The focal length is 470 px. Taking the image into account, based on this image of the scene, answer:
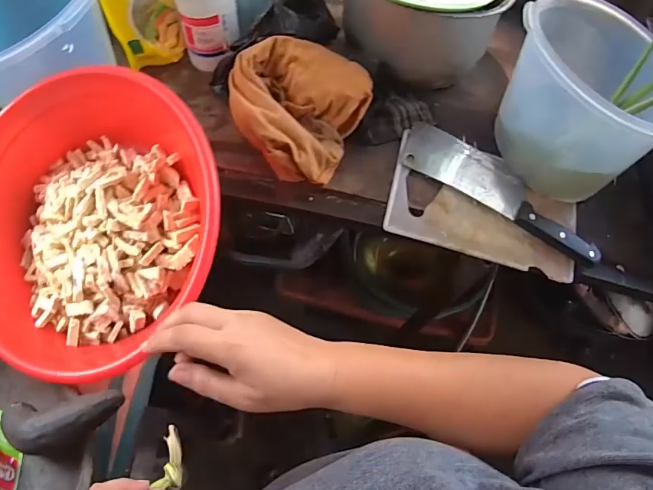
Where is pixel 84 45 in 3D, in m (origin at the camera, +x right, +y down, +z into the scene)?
(-0.277, -0.234, 0.459)

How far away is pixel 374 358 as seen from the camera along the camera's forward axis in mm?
330

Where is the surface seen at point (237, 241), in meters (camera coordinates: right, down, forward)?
(-0.199, -0.007, 1.040)

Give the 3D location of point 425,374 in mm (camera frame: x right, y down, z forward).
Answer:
(70, 91, 320)

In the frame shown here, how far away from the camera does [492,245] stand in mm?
519

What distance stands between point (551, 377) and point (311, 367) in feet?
0.58

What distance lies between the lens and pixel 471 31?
543mm

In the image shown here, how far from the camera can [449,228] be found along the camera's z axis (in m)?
0.52

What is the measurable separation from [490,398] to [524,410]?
1.04 inches

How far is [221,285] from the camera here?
1247mm

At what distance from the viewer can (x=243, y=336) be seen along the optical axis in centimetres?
31.2

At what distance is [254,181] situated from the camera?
0.53 m

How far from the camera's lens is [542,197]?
528 millimetres

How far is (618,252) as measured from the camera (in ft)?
1.72
